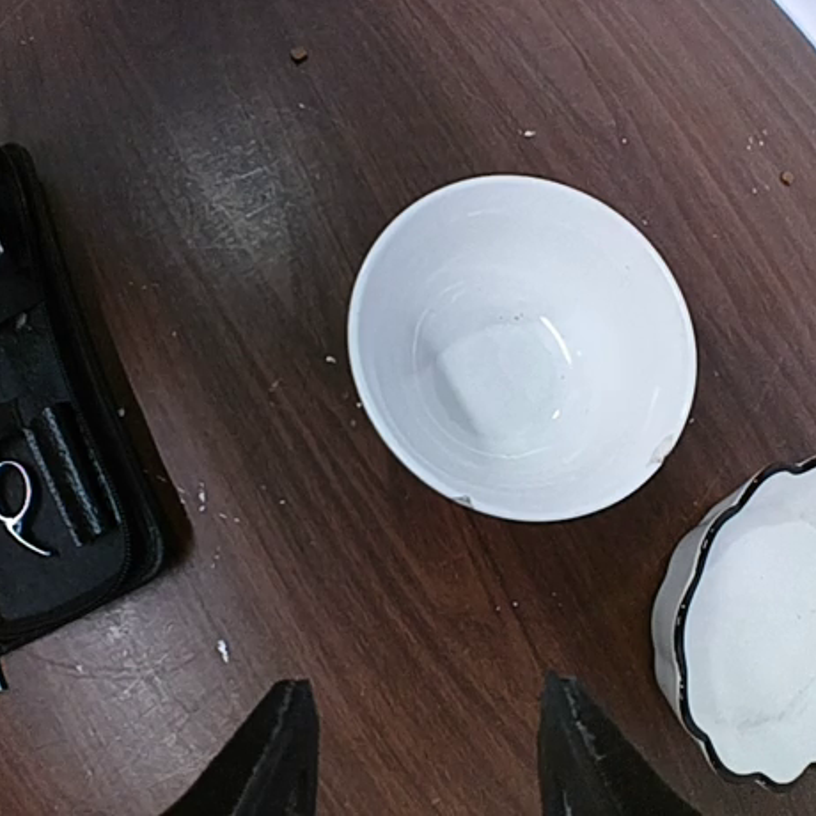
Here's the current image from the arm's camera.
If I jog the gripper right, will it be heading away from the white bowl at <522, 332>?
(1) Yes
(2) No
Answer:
2
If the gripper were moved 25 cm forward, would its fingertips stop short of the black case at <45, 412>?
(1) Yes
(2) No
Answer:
2
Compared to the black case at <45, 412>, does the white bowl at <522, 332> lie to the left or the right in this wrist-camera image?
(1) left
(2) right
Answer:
2
